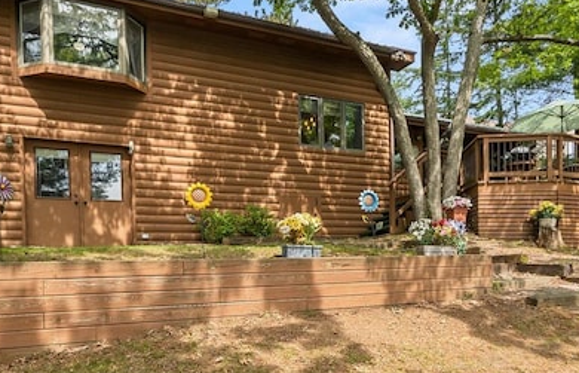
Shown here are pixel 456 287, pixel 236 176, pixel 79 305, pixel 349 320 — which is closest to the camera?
pixel 79 305

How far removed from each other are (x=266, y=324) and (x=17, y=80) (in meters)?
7.10

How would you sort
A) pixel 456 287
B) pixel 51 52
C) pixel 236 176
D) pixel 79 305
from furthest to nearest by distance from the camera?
pixel 236 176 > pixel 51 52 > pixel 456 287 > pixel 79 305

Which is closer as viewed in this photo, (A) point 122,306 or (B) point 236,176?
(A) point 122,306

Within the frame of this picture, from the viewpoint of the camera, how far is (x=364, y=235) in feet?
37.5

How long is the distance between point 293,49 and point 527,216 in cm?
702

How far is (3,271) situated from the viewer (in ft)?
13.0

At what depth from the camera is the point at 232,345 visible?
162 inches

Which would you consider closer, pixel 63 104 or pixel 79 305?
pixel 79 305

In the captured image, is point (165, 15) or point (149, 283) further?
point (165, 15)

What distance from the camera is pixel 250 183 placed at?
10463 mm

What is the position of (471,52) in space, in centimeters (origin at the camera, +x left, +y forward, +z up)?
(-431, 1050, 312)

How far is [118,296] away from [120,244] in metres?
5.15

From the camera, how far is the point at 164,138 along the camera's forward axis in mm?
9781

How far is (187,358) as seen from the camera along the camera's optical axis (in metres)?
3.83

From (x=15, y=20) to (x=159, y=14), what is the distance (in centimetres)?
260

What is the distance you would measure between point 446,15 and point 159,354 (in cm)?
1707

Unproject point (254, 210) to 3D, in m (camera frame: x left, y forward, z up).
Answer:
(0.75, 9.74, -0.55)

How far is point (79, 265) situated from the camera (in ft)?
13.8

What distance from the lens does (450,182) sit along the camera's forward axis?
366 inches

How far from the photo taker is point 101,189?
30.2ft

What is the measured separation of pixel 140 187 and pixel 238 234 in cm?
227

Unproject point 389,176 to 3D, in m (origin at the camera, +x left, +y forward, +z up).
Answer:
(-2.72, 11.89, 0.25)
